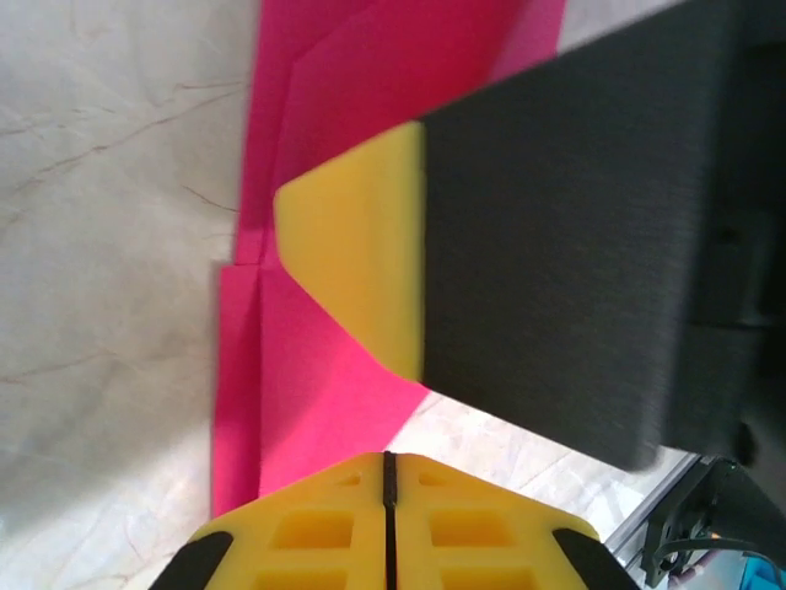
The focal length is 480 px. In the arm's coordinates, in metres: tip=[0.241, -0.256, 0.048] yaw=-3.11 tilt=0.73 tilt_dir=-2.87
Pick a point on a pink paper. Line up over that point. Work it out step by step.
Pink paper: pixel (348, 68)
Where the gripper would land: (301, 413)
Offset right in the image ~ 0.015 m
Offset up in the image ~ 0.078 m
Image right, in the arm's axes = (cos(yaw), sin(yaw)) = (cos(-3.11), sin(-3.11)) = (-1.000, -0.032)
Image up, in the arm's axes = (-sin(yaw), cos(yaw)) = (0.032, -1.000)
Move = offset right * image right + offset up * image up = 0.015 * (-1.000, -0.032) + 0.078 * (0.032, -1.000) = (-0.013, -0.078) m
Target = tip + move = (0.241, -0.256) + (-0.013, -0.078) = (0.228, -0.334) m
Distance to move = sqrt((-0.013)**2 + (-0.078)**2) = 0.079 m
Lined up before moving (within 0.02 m)? 0.079 >= 0.02, so no
